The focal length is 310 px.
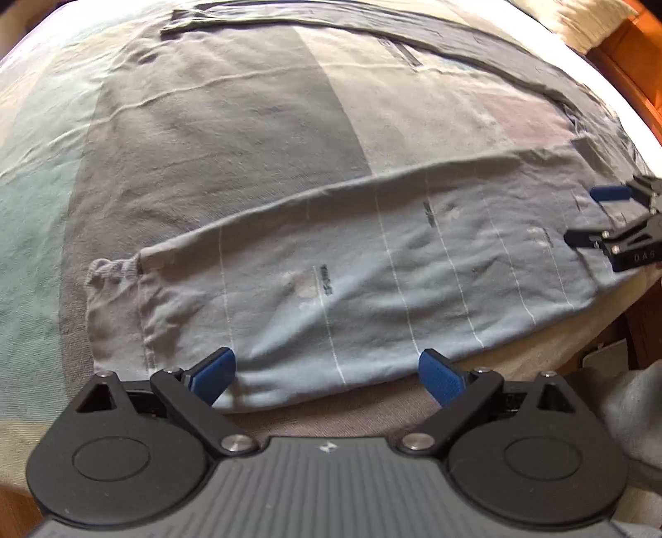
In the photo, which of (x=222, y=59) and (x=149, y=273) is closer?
(x=149, y=273)

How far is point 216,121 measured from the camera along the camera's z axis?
0.704 feet

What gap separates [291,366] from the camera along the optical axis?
15.8 cm

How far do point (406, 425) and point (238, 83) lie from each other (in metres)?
0.30

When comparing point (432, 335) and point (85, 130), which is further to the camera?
point (85, 130)

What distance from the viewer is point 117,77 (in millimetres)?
237

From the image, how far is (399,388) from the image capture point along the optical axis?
16.3cm

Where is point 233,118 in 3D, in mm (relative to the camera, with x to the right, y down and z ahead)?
(-77, -129, 217)

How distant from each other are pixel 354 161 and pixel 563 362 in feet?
0.75

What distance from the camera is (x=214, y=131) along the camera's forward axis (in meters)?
0.21

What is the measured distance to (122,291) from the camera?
6.14 inches

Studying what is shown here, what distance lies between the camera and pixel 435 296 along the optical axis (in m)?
0.18

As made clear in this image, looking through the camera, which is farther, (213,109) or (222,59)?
(222,59)

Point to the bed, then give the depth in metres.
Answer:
[206, 123], 0.213 metres

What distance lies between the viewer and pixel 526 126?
27.2cm

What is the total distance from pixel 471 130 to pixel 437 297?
179 mm

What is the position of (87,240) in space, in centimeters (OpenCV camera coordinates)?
(-17.2, -2.7, 17.1)

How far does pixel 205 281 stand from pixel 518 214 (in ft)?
0.78
